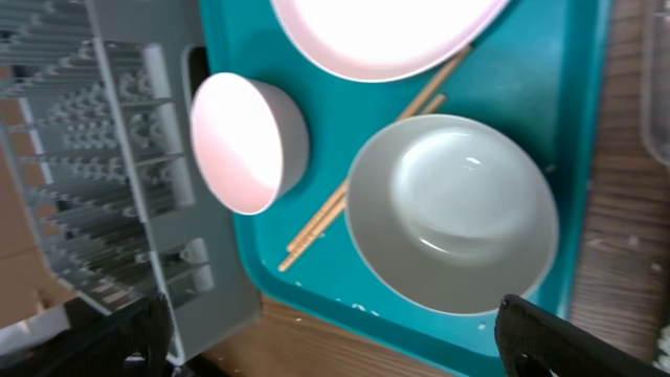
Is the chopstick at <331, 208> still farther away than 30 cm along the line the tool tip is pointing? no
Would you say the bowl at <452, 218> is left or right of the gripper? right
Robot, how far forward along the gripper's axis is the bowl at <452, 218> from your fingertips? Use centimetres. A rough figure will do. Number only. 13
